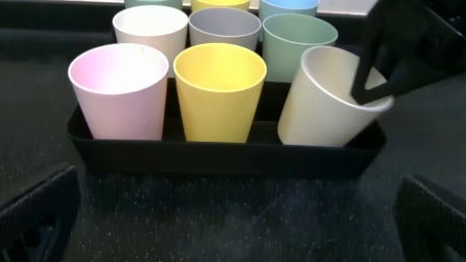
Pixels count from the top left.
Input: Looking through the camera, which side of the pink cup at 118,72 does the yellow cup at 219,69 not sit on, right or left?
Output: left
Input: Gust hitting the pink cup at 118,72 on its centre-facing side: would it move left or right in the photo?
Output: left
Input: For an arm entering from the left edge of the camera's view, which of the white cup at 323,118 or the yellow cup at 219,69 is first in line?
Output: the yellow cup
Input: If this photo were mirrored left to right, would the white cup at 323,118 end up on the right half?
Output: no
